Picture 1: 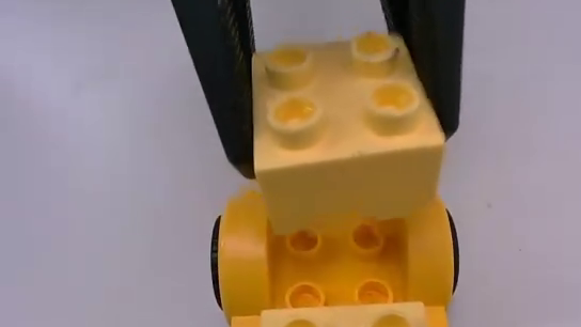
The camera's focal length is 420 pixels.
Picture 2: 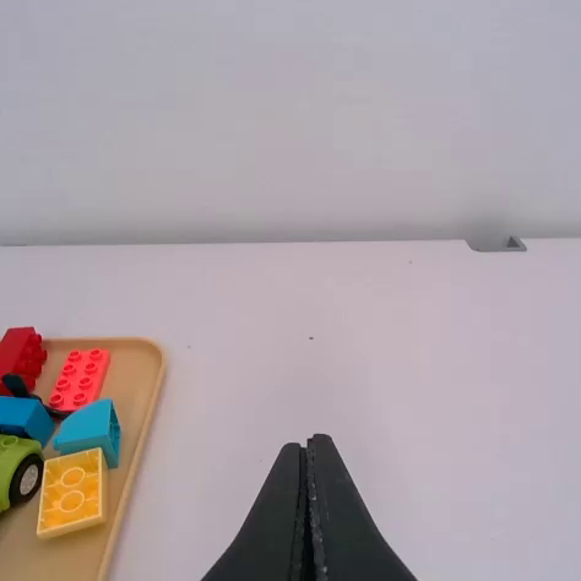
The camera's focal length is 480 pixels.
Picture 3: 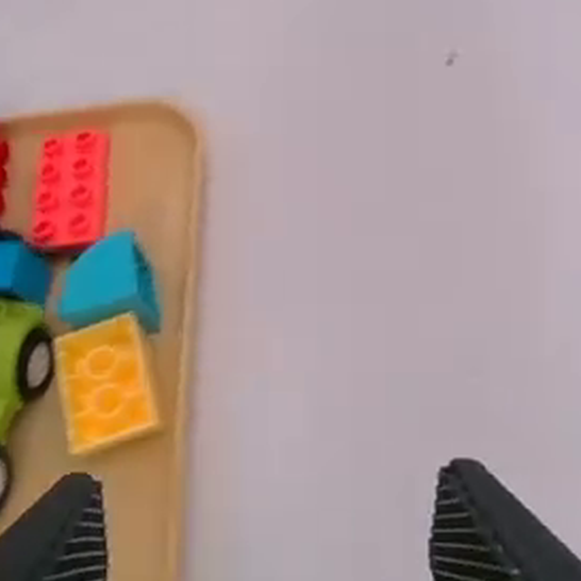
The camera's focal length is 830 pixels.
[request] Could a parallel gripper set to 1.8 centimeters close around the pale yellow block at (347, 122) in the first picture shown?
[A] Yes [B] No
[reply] [B]
